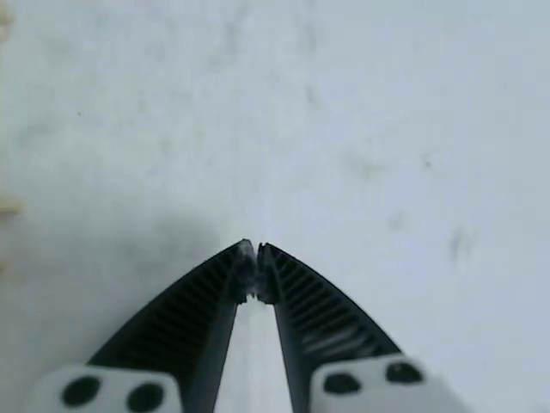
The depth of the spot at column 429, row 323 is 166 millimeters.
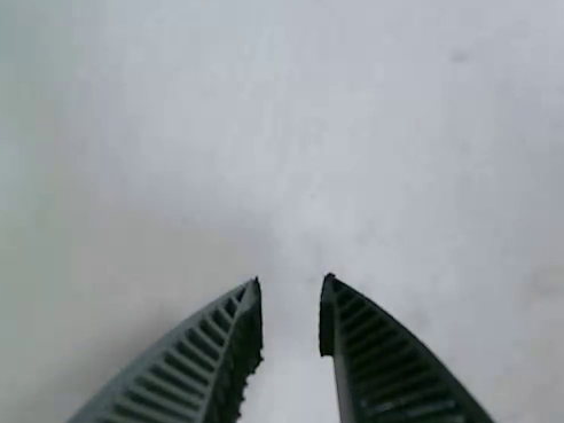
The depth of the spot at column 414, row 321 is 147 millimeters.
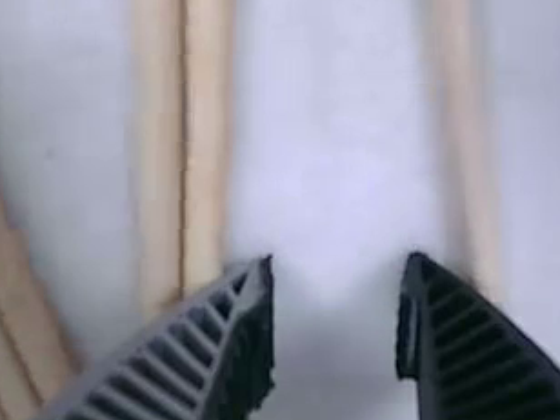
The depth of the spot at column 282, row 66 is 108 millimeters.
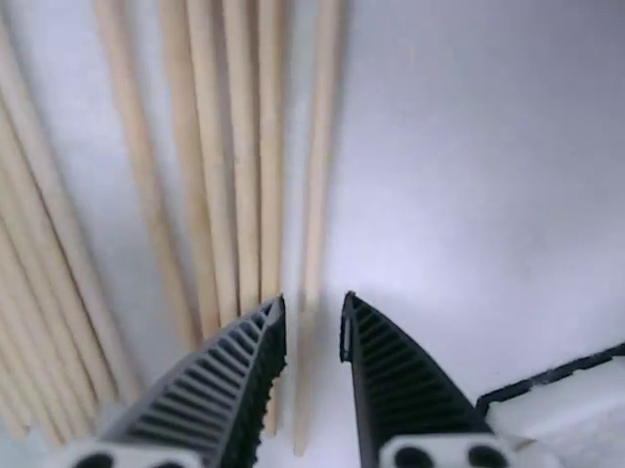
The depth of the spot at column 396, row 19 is 101 millimeters.
